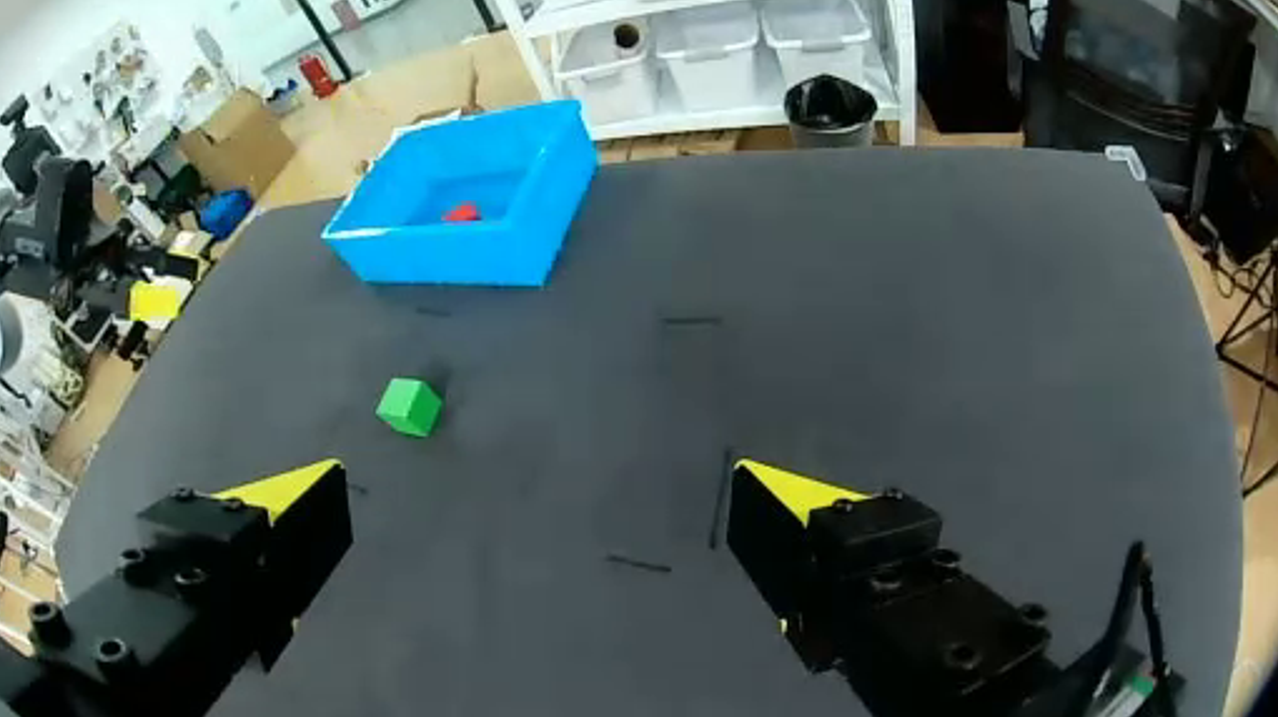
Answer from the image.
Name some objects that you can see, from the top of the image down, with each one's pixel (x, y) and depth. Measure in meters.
1. clear plastic storage box: [707, 53], 1.344 m
2. red fire extinguisher: [311, 68], 3.646 m
3. clear plastic storage box: [612, 83], 1.529 m
4. black trash can: [823, 111], 1.254 m
5. brown cardboard box: [241, 144], 2.898 m
6. blue plastic bin: [492, 199], 0.528 m
7. green cube: [407, 407], 0.347 m

